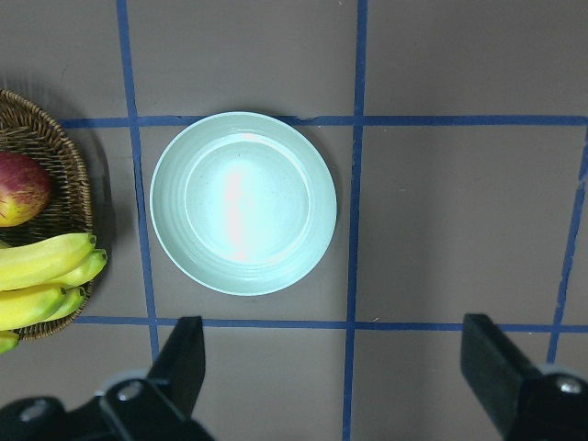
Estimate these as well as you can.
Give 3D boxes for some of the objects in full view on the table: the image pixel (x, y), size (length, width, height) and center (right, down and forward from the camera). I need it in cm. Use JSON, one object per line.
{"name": "light green plate", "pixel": [243, 203], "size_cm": [19.5, 19.0, 2.3], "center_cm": [-5.3, -1.4, 46.6]}

